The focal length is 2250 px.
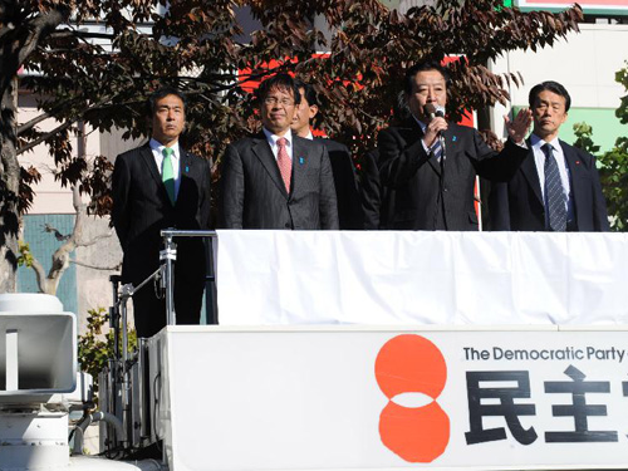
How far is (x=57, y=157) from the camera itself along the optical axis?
28043mm

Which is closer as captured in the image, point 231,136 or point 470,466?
point 470,466

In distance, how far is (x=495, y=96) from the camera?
2347cm

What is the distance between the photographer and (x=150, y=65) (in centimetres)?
2474

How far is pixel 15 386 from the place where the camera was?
11.3 m

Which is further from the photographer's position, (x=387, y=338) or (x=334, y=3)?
(x=334, y=3)

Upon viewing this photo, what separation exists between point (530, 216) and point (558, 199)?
233 mm

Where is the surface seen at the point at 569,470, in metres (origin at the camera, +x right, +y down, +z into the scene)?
(1.44, 1.33, 12.74)

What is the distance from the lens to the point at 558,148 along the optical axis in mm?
14791

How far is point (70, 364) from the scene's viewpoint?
11230mm

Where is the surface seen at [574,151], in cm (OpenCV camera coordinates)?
(172, -55, 1486)

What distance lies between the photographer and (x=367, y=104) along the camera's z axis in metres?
23.4

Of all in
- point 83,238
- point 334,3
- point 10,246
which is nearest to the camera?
point 10,246

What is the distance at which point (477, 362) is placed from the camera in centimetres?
1287

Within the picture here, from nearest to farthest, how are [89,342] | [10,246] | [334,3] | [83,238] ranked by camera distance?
[10,246] → [334,3] → [89,342] → [83,238]

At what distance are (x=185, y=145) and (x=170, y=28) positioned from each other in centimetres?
150

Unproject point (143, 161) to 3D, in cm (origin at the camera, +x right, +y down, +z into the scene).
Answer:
(-112, -49, 1478)

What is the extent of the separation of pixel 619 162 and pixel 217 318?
1860 centimetres

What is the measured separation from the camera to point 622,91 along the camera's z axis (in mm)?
46593

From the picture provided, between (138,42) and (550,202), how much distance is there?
10.1m

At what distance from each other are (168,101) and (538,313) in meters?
2.95

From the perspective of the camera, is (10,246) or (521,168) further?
(10,246)

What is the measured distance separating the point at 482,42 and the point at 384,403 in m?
11.2
